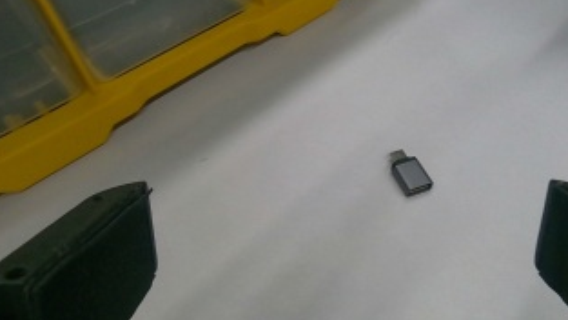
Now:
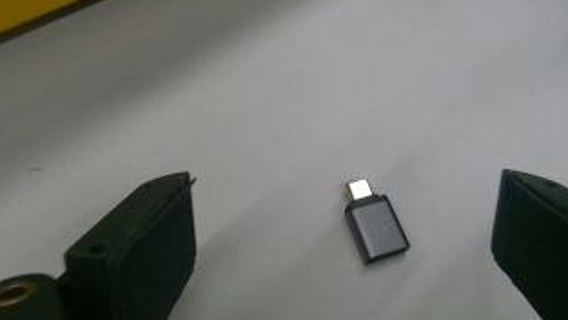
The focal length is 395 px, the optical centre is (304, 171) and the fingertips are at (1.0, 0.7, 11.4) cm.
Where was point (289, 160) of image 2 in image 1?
[352, 143]
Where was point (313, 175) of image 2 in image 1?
[367, 150]
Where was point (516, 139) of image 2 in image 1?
[500, 121]
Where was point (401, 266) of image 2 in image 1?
[429, 196]
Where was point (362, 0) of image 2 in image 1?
[386, 45]
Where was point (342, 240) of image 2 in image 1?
[391, 184]
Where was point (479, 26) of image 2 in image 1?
[470, 53]
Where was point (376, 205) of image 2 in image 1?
[409, 162]
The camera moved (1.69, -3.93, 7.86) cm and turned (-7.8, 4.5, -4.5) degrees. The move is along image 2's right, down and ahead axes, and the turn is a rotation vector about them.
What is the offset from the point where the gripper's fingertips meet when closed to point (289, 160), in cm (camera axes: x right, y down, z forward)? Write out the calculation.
In image 1: (352, 143)
Lens distortion: small
With the camera's turn undone = (352, 143) rotated by (7.8, -4.5, 4.5) degrees = (326, 91)
Shift in y = 91 - 160 = -69 px
Pixels from centre = 91 - 171 = -80 px
Depth = (focal length × move down - pixels from centre × move ahead) / shift = (395 × (-3.93) - (-80) × 7.86) / (-69) = (-1552.35 - (-628.8)) / (-69) = -923.55 / (-69) = 13.4 cm
Right of the camera = (x - centre x) × depth / focal length = (289 - 304) × 13.4 / 395 = -0.5 cm
Down from the camera = (y - centre y) × depth / focal length = (160 - 171) × 13.4 / 395 = -0.4 cm
Offset = (right, down, depth) - fingertips = (-0.5, -0.4, 13.4) - (1.0, 0.7, 11.4) = (-1.5, -1.1, 2.0) cm
If I closed now, would that point be between the fingertips? no
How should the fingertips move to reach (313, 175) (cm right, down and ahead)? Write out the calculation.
In image 1: (367, 150)
Lens distortion: small
With the camera's turn undone = (367, 150) rotated by (7.8, -4.5, 4.5) degrees = (340, 100)
Shift in y = 100 - 175 = -75 px
Pixels from centre = 100 - 171 = -71 px
Depth = (focal length × move down - pixels from centre × move ahead) / shift = (395 × (-3.93) - (-71) × 7.86) / (-75) = (-1552.35 - (-558.06)) / (-75) = -994.29 / (-75) = 13.3 cm
Right of the camera = (x - centre x) × depth / focal length = (313 - 304) × 13.3 / 395 = 0.3 cm
Down from the camera = (y - centre y) × depth / focal length = (175 - 171) × 13.3 / 395 = 0.1 cm
Offset = (right, down, depth) - fingertips = (0.3, 0.1, 13.3) - (1.0, 0.7, 11.4) = (-0.7, -0.6, 1.9) cm
If I closed now, would that point be between the fingertips? no
